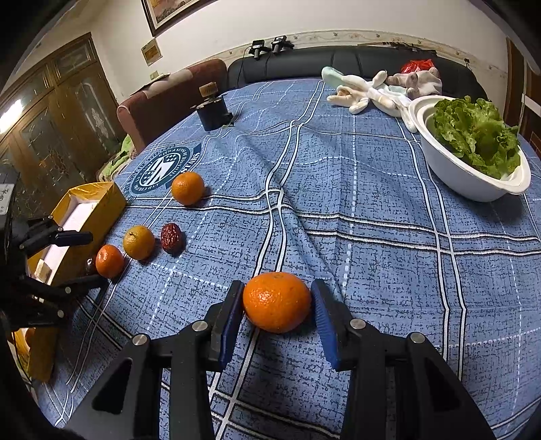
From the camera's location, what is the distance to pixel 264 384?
9.4 centimetres

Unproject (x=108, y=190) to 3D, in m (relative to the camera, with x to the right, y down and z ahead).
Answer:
(-0.233, -0.060, 0.215)

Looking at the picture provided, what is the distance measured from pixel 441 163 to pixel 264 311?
0.181 meters

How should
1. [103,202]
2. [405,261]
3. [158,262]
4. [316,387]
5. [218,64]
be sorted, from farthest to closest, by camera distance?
[218,64] > [103,202] > [158,262] > [405,261] > [316,387]

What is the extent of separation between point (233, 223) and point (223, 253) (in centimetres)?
2.9

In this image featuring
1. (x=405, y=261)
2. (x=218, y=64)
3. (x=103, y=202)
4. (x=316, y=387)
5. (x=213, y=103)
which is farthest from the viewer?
(x=218, y=64)

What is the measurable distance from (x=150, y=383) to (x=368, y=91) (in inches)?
16.19

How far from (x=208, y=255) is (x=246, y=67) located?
155.9 centimetres

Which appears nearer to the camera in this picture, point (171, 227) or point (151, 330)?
point (151, 330)

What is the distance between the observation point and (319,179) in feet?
0.616

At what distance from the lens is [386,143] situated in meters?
0.208

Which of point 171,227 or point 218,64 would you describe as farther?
point 218,64

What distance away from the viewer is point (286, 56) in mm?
1018

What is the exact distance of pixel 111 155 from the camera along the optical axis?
2243 mm

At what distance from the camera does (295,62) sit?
1.005 m

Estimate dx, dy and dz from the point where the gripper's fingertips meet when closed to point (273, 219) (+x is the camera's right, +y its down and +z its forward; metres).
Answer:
(-0.003, -0.048, 0.037)

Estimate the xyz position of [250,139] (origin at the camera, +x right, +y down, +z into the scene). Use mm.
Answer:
(-34, -129, 264)

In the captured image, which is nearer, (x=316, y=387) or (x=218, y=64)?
(x=316, y=387)

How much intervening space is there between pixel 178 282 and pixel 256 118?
0.291 meters

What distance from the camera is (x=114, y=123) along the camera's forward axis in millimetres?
2105

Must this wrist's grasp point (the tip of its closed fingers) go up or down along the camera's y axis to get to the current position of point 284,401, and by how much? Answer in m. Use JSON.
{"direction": "down", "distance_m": 0.055}

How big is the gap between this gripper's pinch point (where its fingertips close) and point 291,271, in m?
0.017

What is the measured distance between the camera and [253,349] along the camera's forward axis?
0.358 ft

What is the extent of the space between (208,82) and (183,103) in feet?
1.056

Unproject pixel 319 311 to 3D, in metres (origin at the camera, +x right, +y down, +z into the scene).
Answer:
(0.021, 0.038, 0.095)

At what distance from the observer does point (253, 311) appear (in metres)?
0.099

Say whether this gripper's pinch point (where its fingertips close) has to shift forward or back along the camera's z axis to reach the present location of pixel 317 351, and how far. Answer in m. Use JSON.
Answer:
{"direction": "back", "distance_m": 0.028}
